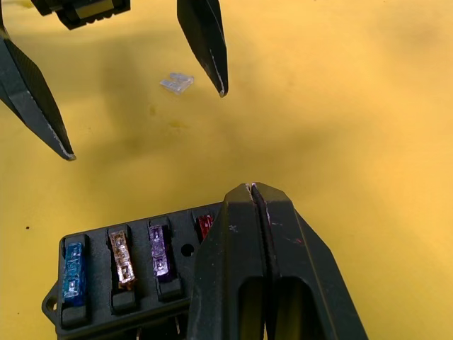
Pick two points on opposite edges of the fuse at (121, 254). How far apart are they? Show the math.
True span: about 2.1 cm
Endpoints: (117, 231), (128, 289)
Span in pixels = sqrt((128 - 117)^2 + (289 - 231)^2) = 59 px
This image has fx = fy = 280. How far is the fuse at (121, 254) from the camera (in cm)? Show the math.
Distance = focal length * true span / span in pixels = 280 * 2.1 / 59 = 10.0 cm
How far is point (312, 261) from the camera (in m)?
0.063
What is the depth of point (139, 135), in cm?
17.2
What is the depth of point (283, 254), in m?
0.061
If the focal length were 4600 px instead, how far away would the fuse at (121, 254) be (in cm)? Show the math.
Distance = focal length * true span / span in pixels = 4600 * 2.1 / 59 = 163.7 cm
